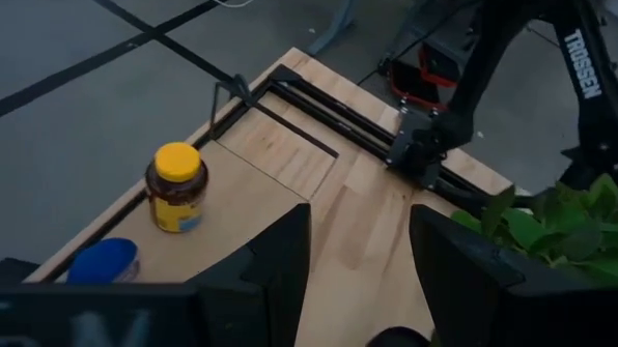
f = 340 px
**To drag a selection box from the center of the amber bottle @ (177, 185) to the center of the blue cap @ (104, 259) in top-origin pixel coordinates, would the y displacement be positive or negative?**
positive

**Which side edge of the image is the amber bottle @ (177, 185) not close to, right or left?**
right

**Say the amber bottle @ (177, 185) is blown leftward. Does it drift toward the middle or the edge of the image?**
the edge

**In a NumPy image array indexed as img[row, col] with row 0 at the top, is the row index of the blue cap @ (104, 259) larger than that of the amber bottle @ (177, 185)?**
yes

